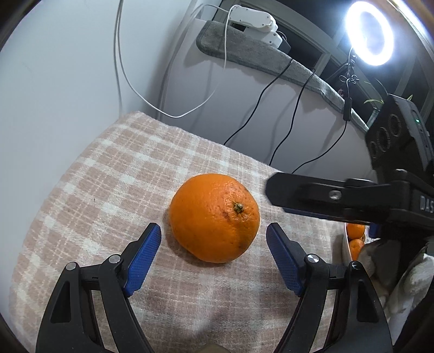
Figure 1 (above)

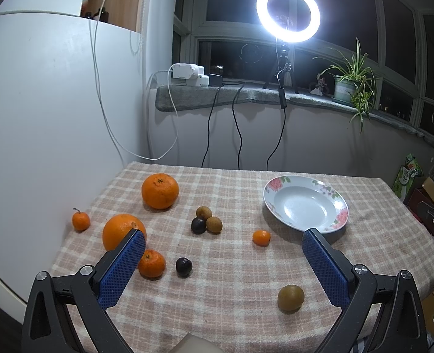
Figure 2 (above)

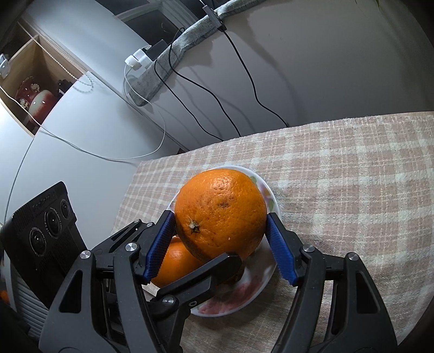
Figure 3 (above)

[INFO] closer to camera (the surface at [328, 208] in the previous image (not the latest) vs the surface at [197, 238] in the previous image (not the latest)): surface at [197, 238] in the previous image (not the latest)
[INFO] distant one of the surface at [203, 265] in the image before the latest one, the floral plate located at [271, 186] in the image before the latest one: floral plate located at [271, 186] in the image before the latest one
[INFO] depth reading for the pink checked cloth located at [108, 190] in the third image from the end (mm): 135
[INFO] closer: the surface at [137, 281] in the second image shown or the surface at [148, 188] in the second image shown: surface at [137, 281] in the second image shown
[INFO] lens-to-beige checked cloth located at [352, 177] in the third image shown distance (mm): 128
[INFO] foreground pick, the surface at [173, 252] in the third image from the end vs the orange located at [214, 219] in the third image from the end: orange located at [214, 219] in the third image from the end
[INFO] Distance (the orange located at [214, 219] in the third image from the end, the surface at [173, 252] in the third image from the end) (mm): 52
